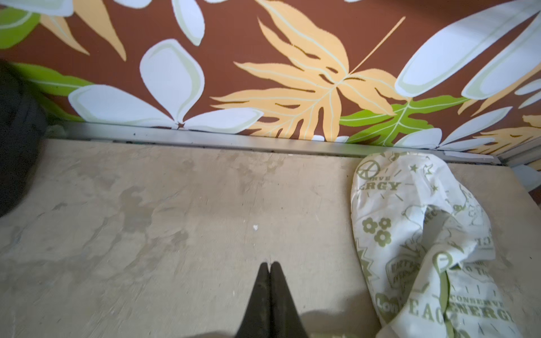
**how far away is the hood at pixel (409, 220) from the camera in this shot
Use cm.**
20.8 cm

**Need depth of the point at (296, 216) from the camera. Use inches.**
9.4 in

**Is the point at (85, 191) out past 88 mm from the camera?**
yes

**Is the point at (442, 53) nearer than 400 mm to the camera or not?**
yes

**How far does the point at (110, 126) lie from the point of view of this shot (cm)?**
24.7 cm

